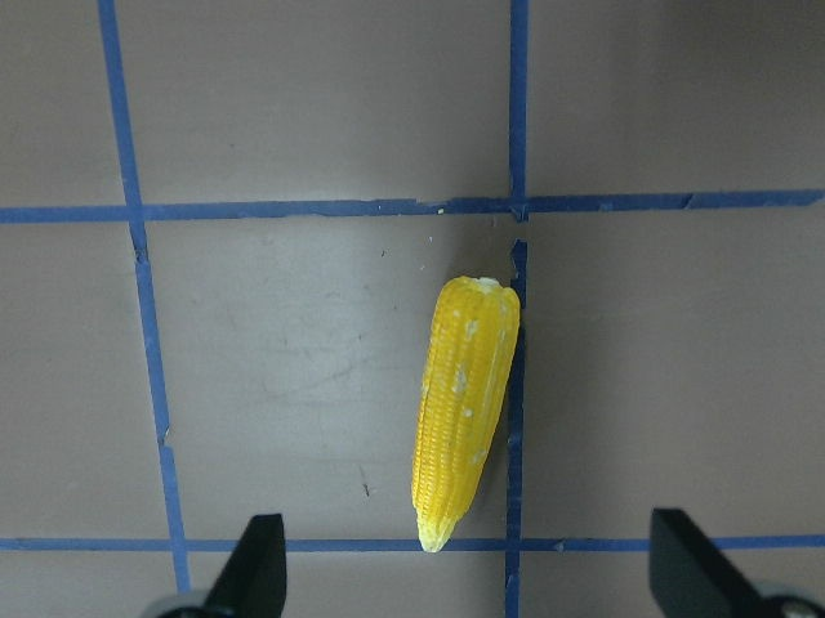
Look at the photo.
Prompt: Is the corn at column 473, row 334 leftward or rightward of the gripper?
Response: right

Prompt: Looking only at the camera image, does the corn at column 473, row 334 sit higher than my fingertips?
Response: yes

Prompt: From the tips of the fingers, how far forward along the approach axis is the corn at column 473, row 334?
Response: 0.179 m

